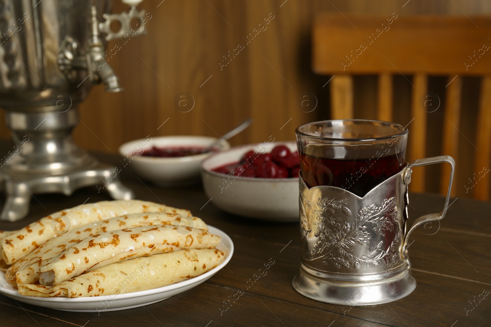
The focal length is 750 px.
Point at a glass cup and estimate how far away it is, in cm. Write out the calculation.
Pixel: (356, 211)
Opposite edges: (356, 305), (357, 119)
Size in the image = √((357 − 356)² + (305 − 119)²) = 186 px
Physical size ≈ 11.9 cm
Depth = focal length × physical size / size in the image = 750 × 11.9 / 186 = 48.0 cm
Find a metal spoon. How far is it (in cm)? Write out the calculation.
Pixel: (230, 134)
Opposite edges: (202, 152), (252, 120)
Size in the image = √((252 − 202)² + (152 − 120)²) = 59 px
Physical size ≈ 6.5 cm
Depth = focal length × physical size / size in the image = 750 × 6.5 / 59 = 82.6 cm
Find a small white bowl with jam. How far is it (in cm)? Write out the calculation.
Pixel: (168, 157)
Opposite edges: (121, 161), (229, 148)
Size in the image = √((229 − 121)² + (161 − 148)²) = 109 px
Physical size ≈ 11.1 cm
Depth = focal length × physical size / size in the image = 750 × 11.1 / 109 = 76.4 cm
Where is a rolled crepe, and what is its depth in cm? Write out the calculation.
Pixel: (132, 275)
Opposite edges: (21, 294), (223, 256)
Size in the image = √((223 − 21)² + (294 − 256)²) = 206 px
Physical size ≈ 13.0 cm
Depth = focal length × physical size / size in the image = 750 × 13.0 / 206 = 47.3 cm
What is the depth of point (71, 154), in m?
0.720
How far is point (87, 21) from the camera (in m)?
0.669
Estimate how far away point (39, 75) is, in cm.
66.0
